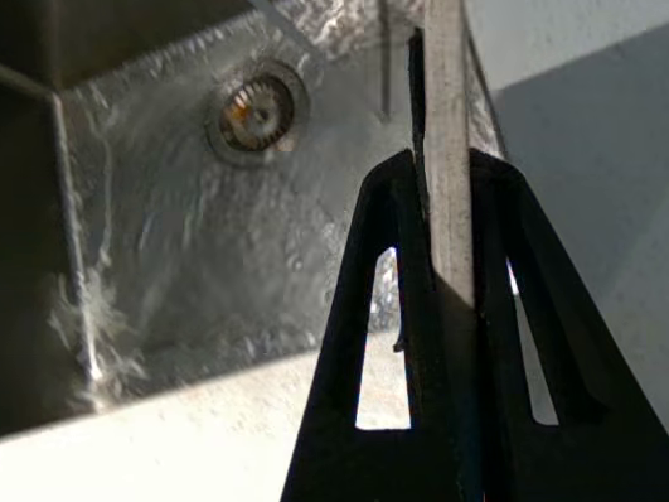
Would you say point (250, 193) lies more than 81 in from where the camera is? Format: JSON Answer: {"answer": false}
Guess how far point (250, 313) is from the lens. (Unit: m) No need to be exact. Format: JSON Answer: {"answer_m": 0.86}
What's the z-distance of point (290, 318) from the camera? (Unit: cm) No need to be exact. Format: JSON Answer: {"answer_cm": 84}
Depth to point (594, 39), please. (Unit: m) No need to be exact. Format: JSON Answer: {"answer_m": 0.52}
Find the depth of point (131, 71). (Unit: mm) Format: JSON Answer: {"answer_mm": 947}
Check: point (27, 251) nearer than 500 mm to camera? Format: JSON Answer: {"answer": false}
